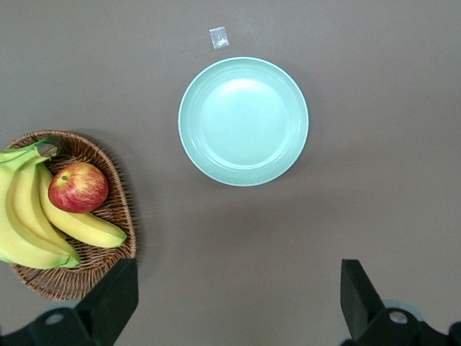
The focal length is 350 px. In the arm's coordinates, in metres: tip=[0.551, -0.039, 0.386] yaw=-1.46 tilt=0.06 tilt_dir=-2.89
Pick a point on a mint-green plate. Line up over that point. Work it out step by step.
Mint-green plate: pixel (242, 114)
Where the gripper would land: (253, 139)
Gap right in the picture: about -0.016 m
Gap up in the picture: about 0.041 m
Picture right, in the arm's axes = (cos(yaw), sin(yaw)) = (cos(-1.46), sin(-1.46)) = (0.111, -0.994)
Picture up, in the arm's axes = (-sin(yaw), cos(yaw)) = (0.994, 0.111)
Move = gap right * picture right + gap up * picture up = -0.016 * (0.111, -0.994) + 0.041 * (0.994, 0.111) = (0.039, 0.020) m
Target = tip + move = (0.551, -0.039) + (0.039, 0.020) = (0.590, -0.019) m
Distance to move = sqrt(0.039^2 + 0.020^2) = 0.044 m
Lined up before the move (within 0.02 m)? 0.044 >= 0.02, so no
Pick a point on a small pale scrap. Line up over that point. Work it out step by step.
Small pale scrap: pixel (218, 35)
Where the gripper would land: (253, 139)
Gap right in the picture: about -0.049 m
Gap up in the picture: about 0.163 m
Picture right, in the arm's axes = (cos(yaw), sin(yaw)) = (cos(-1.46), sin(-1.46)) = (0.111, -0.994)
Picture up, in the arm's axes = (-sin(yaw), cos(yaw)) = (0.994, 0.111)
Move = gap right * picture right + gap up * picture up = -0.049 * (0.111, -0.994) + 0.163 * (0.994, 0.111) = (0.157, 0.067) m
Target = tip + move = (0.551, -0.039) + (0.157, 0.067) = (0.708, 0.028) m
Distance to move = sqrt(0.157^2 + 0.067^2) = 0.171 m
Lined up before the move (within 0.02 m)? 0.171 >= 0.02, so no
